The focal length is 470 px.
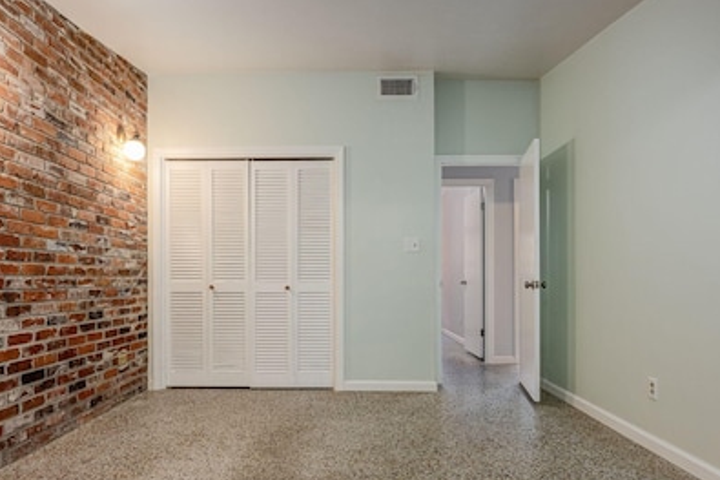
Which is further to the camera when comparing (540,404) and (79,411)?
(540,404)

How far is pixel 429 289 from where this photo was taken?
3.65 m

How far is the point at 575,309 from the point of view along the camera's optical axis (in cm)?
329

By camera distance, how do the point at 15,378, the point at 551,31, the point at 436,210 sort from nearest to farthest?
the point at 15,378 → the point at 551,31 → the point at 436,210

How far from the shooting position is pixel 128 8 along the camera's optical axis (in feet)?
9.22

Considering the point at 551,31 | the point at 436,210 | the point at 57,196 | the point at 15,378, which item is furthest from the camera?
the point at 436,210

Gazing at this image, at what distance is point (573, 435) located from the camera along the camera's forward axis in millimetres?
2626

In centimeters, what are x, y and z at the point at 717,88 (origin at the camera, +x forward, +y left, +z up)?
(223, -156, 64)

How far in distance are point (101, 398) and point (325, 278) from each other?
1.79 metres

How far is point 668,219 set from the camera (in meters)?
2.47

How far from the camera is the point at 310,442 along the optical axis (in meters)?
2.46

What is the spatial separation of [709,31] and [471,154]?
1818mm

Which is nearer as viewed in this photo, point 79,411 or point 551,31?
point 79,411

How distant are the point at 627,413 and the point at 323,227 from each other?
2392 millimetres

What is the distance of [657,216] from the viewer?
8.36 ft

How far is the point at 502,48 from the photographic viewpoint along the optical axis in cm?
341

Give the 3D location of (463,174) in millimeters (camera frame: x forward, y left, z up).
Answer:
(5362, -1125, 686)

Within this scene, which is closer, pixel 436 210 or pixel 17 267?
pixel 17 267

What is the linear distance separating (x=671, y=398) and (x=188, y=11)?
132 inches

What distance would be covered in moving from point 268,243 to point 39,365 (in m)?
1.81

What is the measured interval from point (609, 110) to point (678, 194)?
2.71 feet

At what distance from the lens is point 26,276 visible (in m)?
2.31

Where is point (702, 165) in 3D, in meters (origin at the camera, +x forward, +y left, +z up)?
(2.28, -1.56, 0.32)
